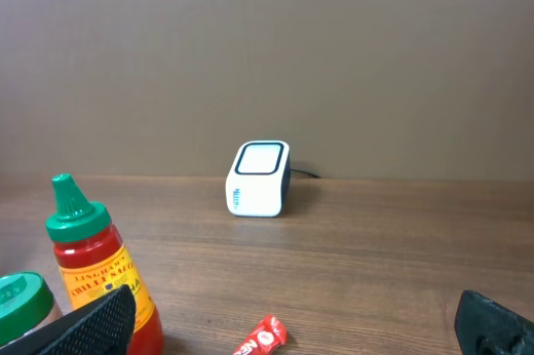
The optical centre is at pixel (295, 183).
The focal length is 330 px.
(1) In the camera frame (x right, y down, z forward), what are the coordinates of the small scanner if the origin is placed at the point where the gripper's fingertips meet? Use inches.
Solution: (-2.2, -1.8, 16.7)
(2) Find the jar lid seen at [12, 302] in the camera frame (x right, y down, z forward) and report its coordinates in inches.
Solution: (-8.9, 3.7, 10.3)
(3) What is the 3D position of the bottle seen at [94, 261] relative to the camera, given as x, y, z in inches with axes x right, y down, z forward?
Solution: (-5.7, 2.2, 9.4)
